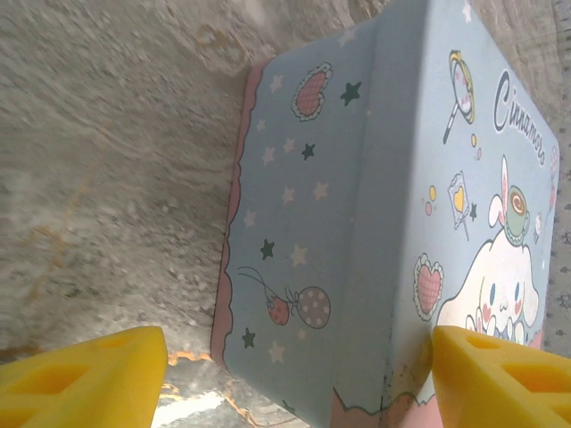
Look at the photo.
I want to know how far the point at x=467, y=21 is from the camera. [centimeters] Number only. Answer: 9.4
Figure out whether the point at x=77, y=183 or the point at x=174, y=378 is nearer the camera. Answer: point at x=77, y=183
What is the distance between the camera and the point at x=485, y=408 in centimeters? Number only. Answer: 6.6
If you measured from the camera, how much farther would the point at x=239, y=115 be than the point at x=486, y=64 in centimeters? Number only. Answer: 3.0
At what distance from the camera does the point at x=134, y=42 appear in centimeters? Number only. Answer: 10.6
